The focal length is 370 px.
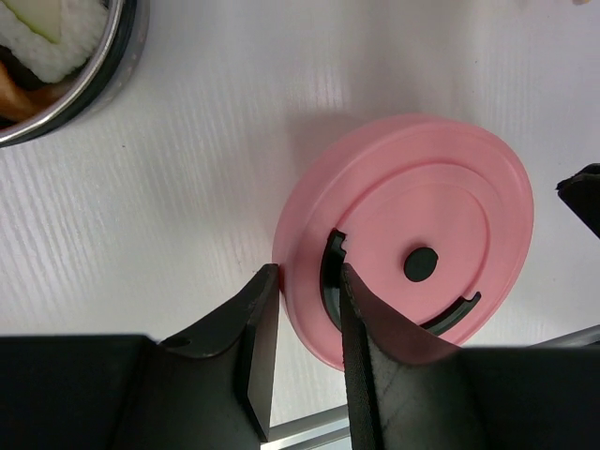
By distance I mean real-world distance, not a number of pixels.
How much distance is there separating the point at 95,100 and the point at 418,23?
0.163 metres

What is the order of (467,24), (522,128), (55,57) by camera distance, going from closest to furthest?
(55,57), (467,24), (522,128)

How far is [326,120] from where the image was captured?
0.648 feet

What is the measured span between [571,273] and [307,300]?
25.1 centimetres

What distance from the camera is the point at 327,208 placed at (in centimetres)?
13.6

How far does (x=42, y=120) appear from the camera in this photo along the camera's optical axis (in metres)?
0.109

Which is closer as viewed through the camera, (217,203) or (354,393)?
(354,393)

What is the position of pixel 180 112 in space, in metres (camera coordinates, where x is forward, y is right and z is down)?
(0.178, -0.061, -0.055)

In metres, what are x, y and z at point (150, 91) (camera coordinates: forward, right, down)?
(0.172, -0.073, -0.063)

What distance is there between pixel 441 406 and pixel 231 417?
4.2cm

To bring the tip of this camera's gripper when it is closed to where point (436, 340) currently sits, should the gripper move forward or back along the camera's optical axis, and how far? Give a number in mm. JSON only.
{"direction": "back", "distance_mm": 76}

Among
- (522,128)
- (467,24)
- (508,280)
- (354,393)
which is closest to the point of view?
(354,393)

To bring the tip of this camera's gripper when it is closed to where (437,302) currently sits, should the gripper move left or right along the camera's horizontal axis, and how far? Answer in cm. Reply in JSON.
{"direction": "right", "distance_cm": 6.2}

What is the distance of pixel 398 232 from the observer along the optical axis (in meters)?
0.151

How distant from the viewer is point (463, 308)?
0.176 meters

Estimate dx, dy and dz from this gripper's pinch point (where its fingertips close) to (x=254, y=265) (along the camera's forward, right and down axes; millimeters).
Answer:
(64, -30, 4)

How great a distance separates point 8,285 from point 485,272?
235 millimetres

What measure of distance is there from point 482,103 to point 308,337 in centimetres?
17.2

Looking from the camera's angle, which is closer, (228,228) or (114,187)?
(114,187)

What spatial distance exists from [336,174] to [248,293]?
53 mm

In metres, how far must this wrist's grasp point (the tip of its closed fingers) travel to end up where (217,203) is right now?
0.074

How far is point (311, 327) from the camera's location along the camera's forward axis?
0.506ft

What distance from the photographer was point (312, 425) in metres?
0.263

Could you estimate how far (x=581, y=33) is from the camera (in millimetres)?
221

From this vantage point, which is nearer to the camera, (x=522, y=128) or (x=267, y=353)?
(x=267, y=353)

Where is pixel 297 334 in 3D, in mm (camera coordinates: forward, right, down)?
(155, -3, 46)

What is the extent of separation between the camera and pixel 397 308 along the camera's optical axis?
16.7cm
